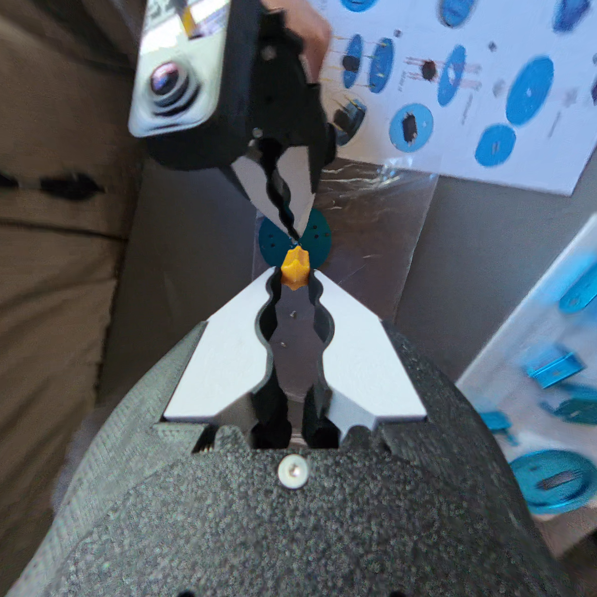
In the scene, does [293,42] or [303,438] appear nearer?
[293,42]

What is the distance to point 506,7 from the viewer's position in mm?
203

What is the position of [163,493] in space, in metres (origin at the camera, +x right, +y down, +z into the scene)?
(-0.025, 0.036, 0.047)

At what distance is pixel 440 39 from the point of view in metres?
0.214

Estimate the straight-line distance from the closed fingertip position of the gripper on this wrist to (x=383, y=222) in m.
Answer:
0.160

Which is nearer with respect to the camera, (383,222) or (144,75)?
(144,75)

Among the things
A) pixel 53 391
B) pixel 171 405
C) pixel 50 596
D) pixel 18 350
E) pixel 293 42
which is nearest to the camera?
pixel 50 596

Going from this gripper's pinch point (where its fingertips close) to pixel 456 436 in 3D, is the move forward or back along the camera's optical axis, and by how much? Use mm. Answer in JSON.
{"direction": "back", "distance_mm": 93}

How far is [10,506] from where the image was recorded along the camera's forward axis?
0.992 ft

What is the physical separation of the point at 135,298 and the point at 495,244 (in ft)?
1.388

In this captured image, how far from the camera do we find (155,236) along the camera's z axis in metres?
0.294

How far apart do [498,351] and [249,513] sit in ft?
1.150

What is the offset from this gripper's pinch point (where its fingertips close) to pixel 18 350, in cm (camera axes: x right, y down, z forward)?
(-27.0, 6.5, 9.0)

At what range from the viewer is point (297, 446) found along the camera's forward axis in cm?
37.3

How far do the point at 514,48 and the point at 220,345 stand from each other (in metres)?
0.333

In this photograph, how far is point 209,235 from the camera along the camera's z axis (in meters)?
0.287

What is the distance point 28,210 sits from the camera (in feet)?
0.701

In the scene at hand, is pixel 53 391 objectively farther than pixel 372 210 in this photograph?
Yes

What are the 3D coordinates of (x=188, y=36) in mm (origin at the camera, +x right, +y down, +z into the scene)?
(-39, -94, 90)

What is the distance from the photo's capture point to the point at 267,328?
10.2 centimetres

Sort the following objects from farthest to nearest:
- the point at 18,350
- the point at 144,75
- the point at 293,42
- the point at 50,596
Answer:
1. the point at 18,350
2. the point at 293,42
3. the point at 144,75
4. the point at 50,596

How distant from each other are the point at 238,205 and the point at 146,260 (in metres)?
0.135

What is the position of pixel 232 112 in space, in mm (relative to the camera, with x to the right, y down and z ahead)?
(-25, -72, 96)

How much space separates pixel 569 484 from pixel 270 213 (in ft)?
1.643

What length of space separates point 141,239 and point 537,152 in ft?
1.374

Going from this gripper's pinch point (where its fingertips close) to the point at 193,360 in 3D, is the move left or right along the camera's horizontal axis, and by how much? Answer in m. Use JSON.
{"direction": "left", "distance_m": 0.032}

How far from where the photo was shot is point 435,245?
268 millimetres
